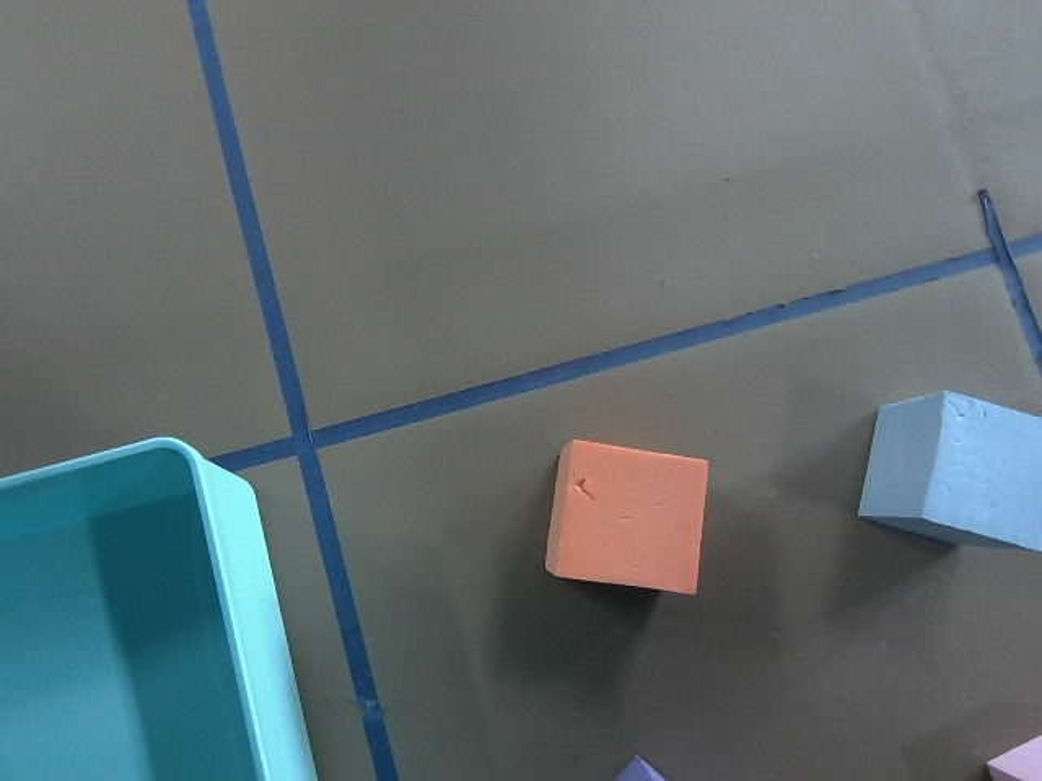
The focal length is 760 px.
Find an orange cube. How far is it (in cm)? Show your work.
Location: (627, 505)
Edges: (619, 582), (637, 449)
Apparent span = √((637 − 619)² + (582 − 449)²) = 134 px
True span ≈ 5.9 cm
Depth = focal length × true span ÷ apparent span = 760 × 5.9 ÷ 134 = 33.5 cm
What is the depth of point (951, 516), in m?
0.345
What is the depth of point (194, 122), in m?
0.412
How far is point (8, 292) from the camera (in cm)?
39.1
